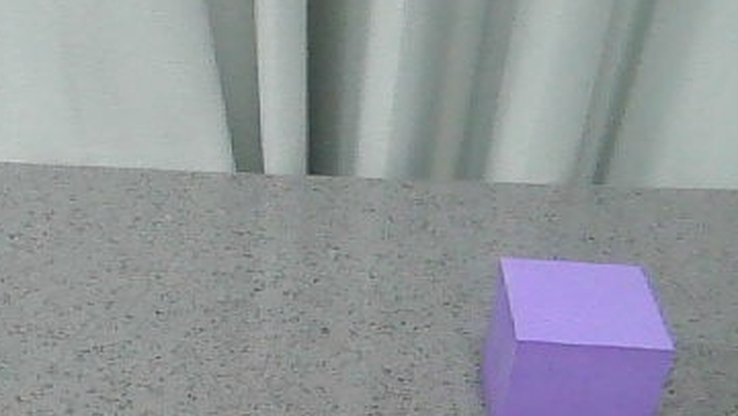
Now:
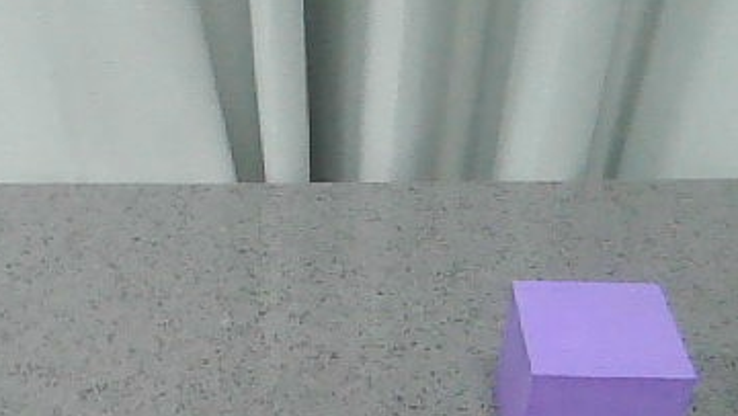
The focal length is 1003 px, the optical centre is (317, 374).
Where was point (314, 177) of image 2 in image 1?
[312, 170]
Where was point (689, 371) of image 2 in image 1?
[667, 343]
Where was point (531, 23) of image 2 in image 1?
[526, 30]
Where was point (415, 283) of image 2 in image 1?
[405, 269]
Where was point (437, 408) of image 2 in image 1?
[423, 381]
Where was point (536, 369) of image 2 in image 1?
[520, 336]
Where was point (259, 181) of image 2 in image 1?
[258, 172]
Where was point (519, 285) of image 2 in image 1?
[506, 261]
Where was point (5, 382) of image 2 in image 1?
[4, 339]
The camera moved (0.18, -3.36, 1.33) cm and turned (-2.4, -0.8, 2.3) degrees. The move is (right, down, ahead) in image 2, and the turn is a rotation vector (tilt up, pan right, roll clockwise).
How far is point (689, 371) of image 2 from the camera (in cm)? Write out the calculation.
Match in image 1: (667, 343)
Lens distortion: small
With the camera's turn undone = (667, 343) rotated by (2.4, 0.8, -2.3) degrees = (681, 286)
Disparity in y = 286 - 371 = -85 px
Pixels from centre = 286 - 374 = -88 px
Depth = (focal length × move down - pixels from centre × move ahead) / disparity = (1003 × (-3.36) - (-88) × 1.33) / (-85) = (-3370.08 - (-117.04)) / (-85) = -3253.04 / (-85) = 38.3 cm
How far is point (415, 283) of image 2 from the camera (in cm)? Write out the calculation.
Match in image 1: (405, 269)
Lens distortion: small
With the camera's turn undone = (405, 269) rotated by (2.4, 0.8, -2.3) degrees = (414, 222)
Disparity in y = 222 - 283 = -61 px
Pixels from centre = 222 - 374 = -152 px
Depth = (focal length × move down - pixels from centre × move ahead) / disparity = (1003 × (-3.36) - (-152) × 1.33) / (-61) = (-3370.08 - (-202.16)) / (-61) = -3167.92 / (-61) = 51.9 cm
